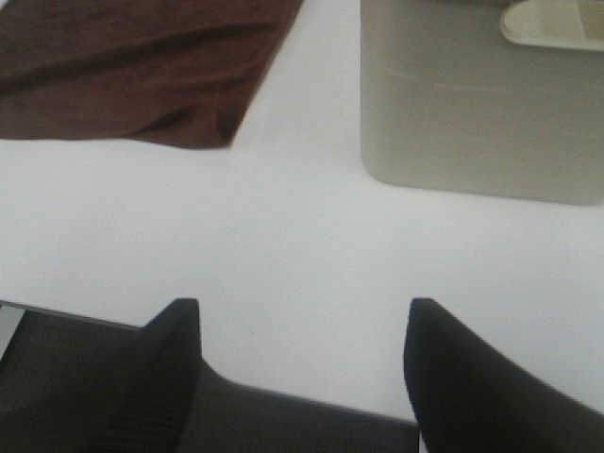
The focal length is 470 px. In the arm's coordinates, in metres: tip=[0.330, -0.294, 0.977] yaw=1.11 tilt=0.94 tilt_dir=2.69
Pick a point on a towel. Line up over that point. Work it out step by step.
Towel: at (142, 66)
Where the gripper would land: (298, 446)
Error right in the picture ≈ -0.156 m
Error up in the picture ≈ 0.343 m
Picture right, in the arm's axes = (cos(yaw), sin(yaw)) = (cos(1.11), sin(1.11)) = (0.445, 0.896)
Picture up, in the arm's axes = (-sin(yaw), cos(yaw)) = (-0.896, 0.445)
Move = error right · picture right + error up · picture up = -0.156 · (0.445, 0.896) + 0.343 · (-0.896, 0.445) = (-0.377, 0.013) m
Goal = tip + move = (0.330, -0.294) + (-0.377, 0.013) = (-0.047, -0.281) m
Distance to move = √((-0.377)² + 0.013²) = 0.377 m
Lined up to begin with (within 0.02 m)? 0.377 ≥ 0.02, so no
